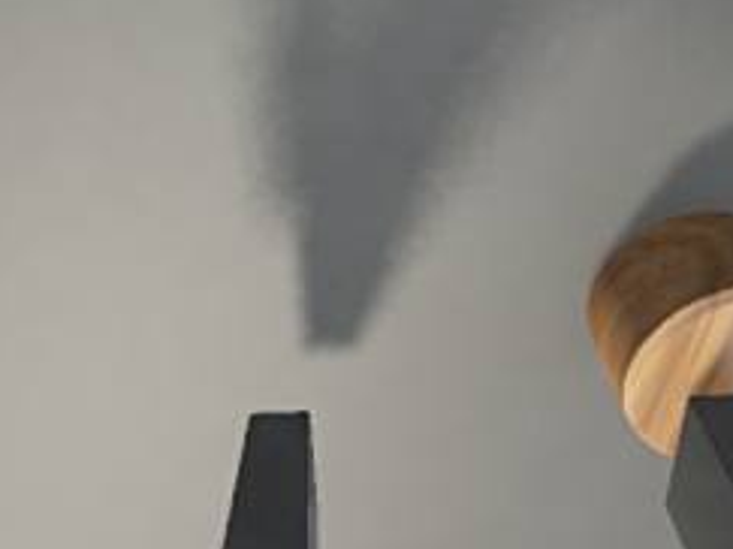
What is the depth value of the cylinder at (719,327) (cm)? 11.9 cm
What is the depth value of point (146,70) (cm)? 11.5 cm
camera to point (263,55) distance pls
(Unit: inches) 4.5 in
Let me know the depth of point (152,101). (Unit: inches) 4.6 in
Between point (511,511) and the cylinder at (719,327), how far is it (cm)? 6.6 cm
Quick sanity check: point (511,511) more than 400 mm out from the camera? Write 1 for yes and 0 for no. 0
